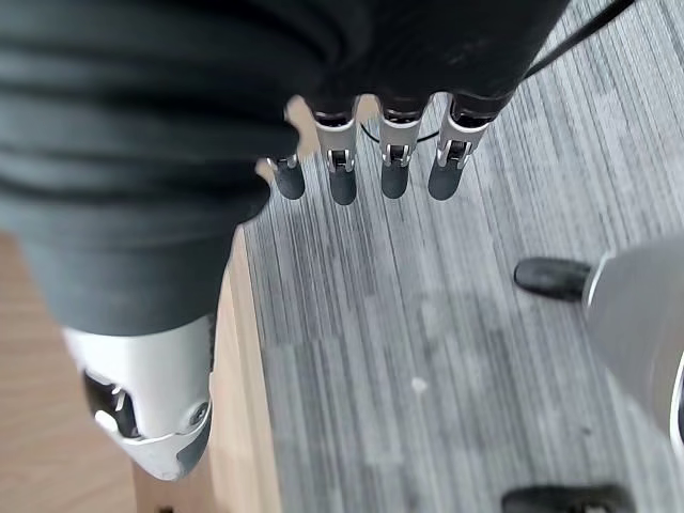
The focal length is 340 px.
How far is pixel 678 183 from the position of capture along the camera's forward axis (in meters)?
0.502

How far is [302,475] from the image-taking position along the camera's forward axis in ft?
2.326

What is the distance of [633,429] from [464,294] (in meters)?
0.305

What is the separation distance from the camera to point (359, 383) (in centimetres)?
67.4

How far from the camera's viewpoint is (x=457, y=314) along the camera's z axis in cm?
61.0

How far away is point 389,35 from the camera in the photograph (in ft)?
0.210

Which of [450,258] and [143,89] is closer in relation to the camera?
[143,89]

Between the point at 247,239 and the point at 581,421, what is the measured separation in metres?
0.721

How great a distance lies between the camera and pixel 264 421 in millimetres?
732

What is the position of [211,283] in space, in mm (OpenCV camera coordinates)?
(-21, 2, 64)

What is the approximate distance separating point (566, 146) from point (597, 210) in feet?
0.379

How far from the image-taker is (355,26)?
60 millimetres

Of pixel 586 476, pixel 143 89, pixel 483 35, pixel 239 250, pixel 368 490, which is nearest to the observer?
pixel 143 89

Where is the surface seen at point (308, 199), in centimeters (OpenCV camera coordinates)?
(-3.5, -16.2, 75.4)

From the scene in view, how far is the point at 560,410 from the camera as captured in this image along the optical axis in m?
0.539

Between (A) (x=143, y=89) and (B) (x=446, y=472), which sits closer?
(A) (x=143, y=89)

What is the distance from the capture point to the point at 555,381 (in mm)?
545

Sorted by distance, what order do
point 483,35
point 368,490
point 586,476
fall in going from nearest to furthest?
point 483,35 → point 586,476 → point 368,490

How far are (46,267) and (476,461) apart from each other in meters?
0.690

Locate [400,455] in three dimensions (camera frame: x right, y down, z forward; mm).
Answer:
(141, 340, 631)

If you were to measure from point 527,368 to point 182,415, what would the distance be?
62.9 cm

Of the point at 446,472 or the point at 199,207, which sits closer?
the point at 199,207

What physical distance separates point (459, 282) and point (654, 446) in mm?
359
